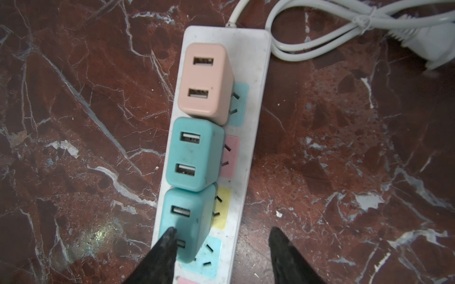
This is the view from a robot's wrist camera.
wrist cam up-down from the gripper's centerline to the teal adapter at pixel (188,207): Up 0.01 m
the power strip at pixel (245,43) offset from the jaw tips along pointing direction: 0.09 m
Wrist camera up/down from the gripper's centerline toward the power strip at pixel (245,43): Up
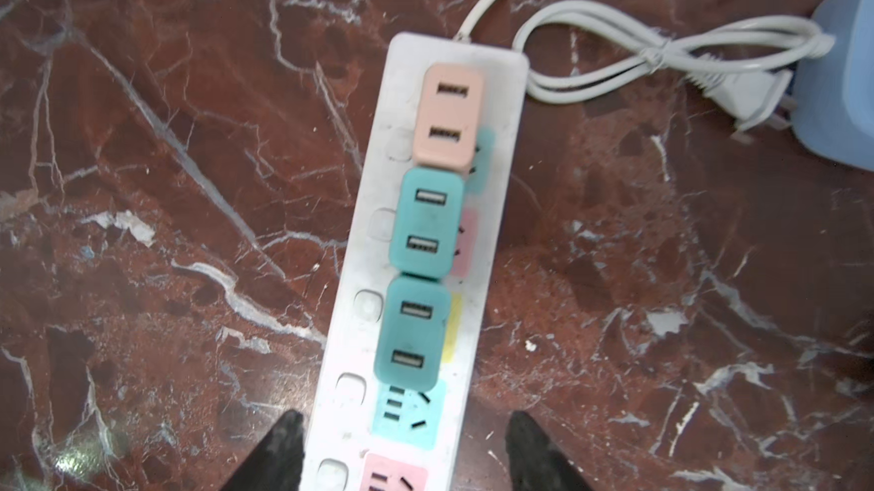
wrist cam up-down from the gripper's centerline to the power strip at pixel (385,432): Down 0.08 m
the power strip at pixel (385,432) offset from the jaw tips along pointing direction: 0.05 m
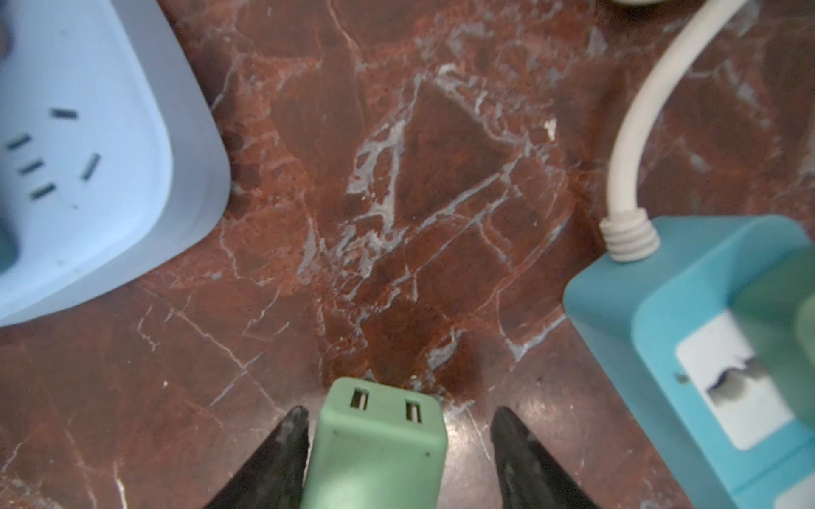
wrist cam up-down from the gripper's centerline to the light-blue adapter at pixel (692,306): Up 0.04 m
